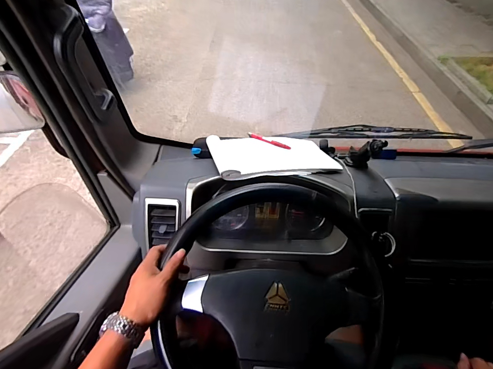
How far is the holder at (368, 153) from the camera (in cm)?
72.6
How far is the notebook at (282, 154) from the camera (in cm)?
76.6
